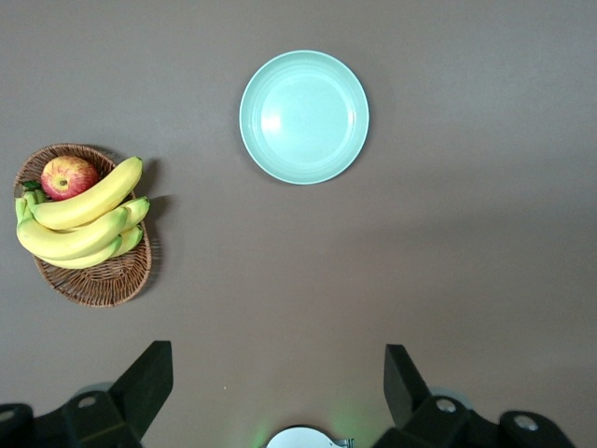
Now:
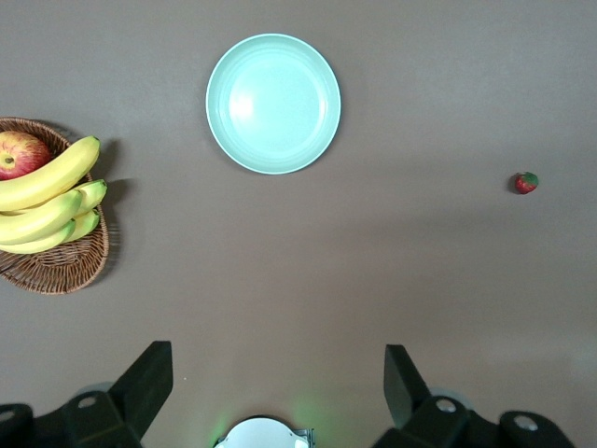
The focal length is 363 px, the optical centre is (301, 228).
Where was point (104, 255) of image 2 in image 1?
[147, 268]
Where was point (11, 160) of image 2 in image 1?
[65, 182]
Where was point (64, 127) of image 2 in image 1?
[110, 150]
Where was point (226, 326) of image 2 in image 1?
[263, 335]
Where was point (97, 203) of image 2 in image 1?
[141, 218]
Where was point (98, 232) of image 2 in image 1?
[141, 247]
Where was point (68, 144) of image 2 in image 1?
[114, 165]
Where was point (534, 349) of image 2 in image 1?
[583, 354]
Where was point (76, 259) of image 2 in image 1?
[122, 273]
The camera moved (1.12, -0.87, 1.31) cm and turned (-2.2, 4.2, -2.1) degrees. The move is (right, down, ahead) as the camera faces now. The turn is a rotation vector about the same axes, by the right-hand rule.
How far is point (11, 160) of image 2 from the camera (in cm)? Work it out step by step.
Same point in image 1: (65, 182)
Lens distortion: small
Corrected for the turn = (65, 182) rotated by (2.2, -4.2, 2.1) degrees = (26, 155)
Shift in x = 26 - 11 = 15 px
Pixels from centre = 26 - 301 = -275 px
Depth = (focal length * move right - pixels from centre * move ahead) / shift = (363 * 1.12 - (-275) * 1.31) / 15 = (406.56 - (-360.25)) / 15 = 766.81 / 15 = 51.1 cm
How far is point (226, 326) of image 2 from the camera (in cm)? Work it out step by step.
Same point in image 1: (263, 335)
Lens distortion: small
Corrected for the turn = (263, 335) rotated by (2.2, -4.2, 2.1) degrees = (233, 319)
Shift in x = 233 - 226 = 7 px, too small to triangulate
Estimated depth ≈ 65.2 cm
